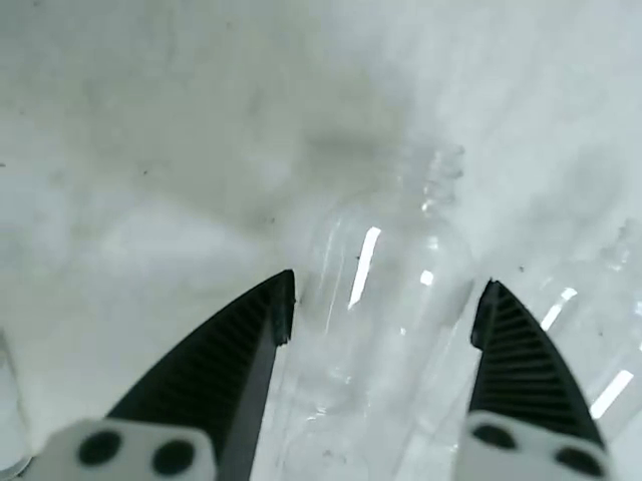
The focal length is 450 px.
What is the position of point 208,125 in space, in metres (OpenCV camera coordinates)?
(-0.033, -0.032, 0.124)

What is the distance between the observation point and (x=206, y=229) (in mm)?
135

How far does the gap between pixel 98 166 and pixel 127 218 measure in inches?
0.64

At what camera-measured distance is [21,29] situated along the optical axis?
4.46 inches

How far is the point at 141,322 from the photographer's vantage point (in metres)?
0.14

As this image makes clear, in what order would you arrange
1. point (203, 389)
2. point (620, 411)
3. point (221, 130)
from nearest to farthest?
point (203, 389)
point (221, 130)
point (620, 411)

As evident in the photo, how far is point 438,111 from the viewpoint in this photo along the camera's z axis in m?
0.13

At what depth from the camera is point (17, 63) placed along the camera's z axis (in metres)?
0.12

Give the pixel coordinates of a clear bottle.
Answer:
(371, 342)

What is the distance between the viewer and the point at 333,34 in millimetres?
118

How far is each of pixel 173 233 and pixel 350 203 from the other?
2.12 inches

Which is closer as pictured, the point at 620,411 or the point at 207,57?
the point at 207,57

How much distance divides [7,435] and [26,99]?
0.375 ft

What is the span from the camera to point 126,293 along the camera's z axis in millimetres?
141

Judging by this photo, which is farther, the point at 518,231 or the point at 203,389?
the point at 518,231

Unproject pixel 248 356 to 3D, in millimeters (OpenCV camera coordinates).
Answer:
(-18, 26, 101)

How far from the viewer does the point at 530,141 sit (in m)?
0.13
